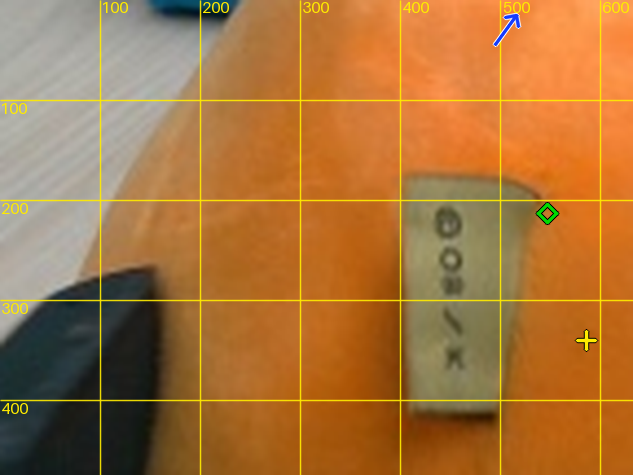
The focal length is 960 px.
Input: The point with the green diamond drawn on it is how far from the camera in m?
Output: 0.078
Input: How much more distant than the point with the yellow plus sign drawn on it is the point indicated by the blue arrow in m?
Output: 0.024
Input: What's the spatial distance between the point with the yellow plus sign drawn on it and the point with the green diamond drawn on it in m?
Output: 0.011
